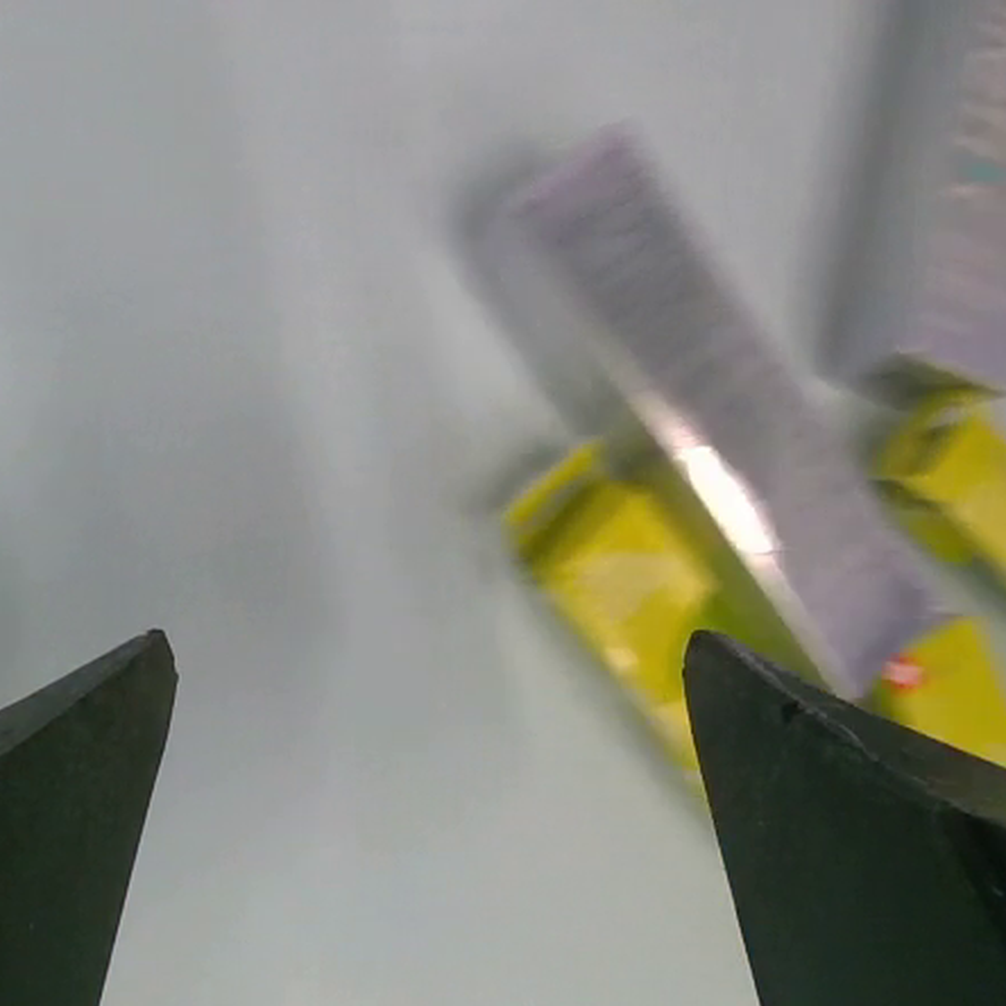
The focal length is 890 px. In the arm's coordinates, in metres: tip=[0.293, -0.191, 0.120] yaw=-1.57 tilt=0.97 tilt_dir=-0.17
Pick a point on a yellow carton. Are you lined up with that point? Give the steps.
Yellow carton: pixel (964, 488)
Spot straight below the gripper: (341, 638)
Gap right in the picture ≈ 0.179 m
Gap up in the picture ≈ 0.043 m
Picture right, in the arm's axes = (cos(yaw), sin(yaw)) = (cos(-1.57), sin(-1.57)) = (0.001, -1.000)
Picture up, in the arm's axes = (-sin(yaw), cos(yaw)) = (1.000, 0.001)
Move = gap right × picture right + gap up × picture up = 0.179 × (0.001, -1.000) + 0.043 × (1.000, 0.001) = (0.043, -0.179) m
New position = tip + move = (0.293, -0.191) + (0.043, -0.179) = (0.336, -0.370) m
Distance to move = √(0.043² + (-0.179)²) = 0.184 m
Lined up (within 0.02 m)? 0.184 ≥ 0.02, so no
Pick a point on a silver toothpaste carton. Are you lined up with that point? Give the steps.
Silver toothpaste carton: pixel (950, 232)
Spot straight below the gripper: (341, 638)
Gap right in the picture ≈ 0.183 m
Gap up in the picture ≈ 0.123 m
Picture right, in the arm's axes = (cos(yaw), sin(yaw)) = (cos(-1.57), sin(-1.57)) = (0.001, -1.000)
Picture up, in the arm's axes = (-sin(yaw), cos(yaw)) = (1.000, 0.001)
Move = gap right × picture right + gap up × picture up = 0.183 × (0.001, -1.000) + 0.123 × (1.000, 0.001) = (0.123, -0.183) m
New position = tip + move = (0.293, -0.191) + (0.123, -0.183) = (0.416, -0.374) m
Distance to move = √(0.123² + (-0.183)²) = 0.220 m
Lined up (within 0.02 m)? 0.220 ≥ 0.02, so no
